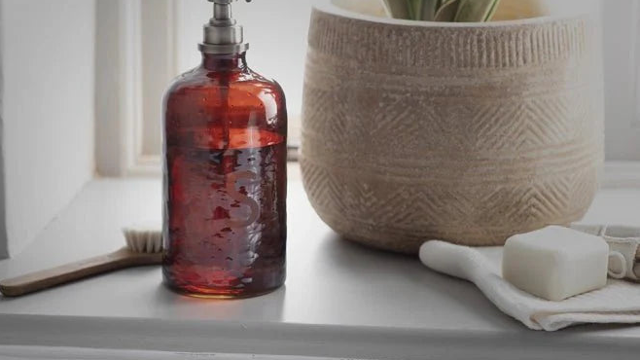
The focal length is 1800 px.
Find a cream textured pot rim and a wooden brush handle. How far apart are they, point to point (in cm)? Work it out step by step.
Cream textured pot rim: at (504, 16), depth ≈ 136.7 cm
Wooden brush handle: at (77, 270), depth ≈ 125.6 cm
Offset across the image ≈ 36.5 cm
Depth offset = 136.7 - 125.6 = 11.1 cm
Straight-line distance = sqrt(offset across the image^2 + depth offset^2) = sqrt(36.5^2 + 11.1^2) = 38.2 cm
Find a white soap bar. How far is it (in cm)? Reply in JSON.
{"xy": [555, 262], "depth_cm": 117.3}
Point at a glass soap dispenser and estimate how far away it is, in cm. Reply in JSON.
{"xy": [225, 166], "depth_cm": 120.5}
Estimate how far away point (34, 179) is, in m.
1.335
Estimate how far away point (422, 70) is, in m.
1.225
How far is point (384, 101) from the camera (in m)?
1.233
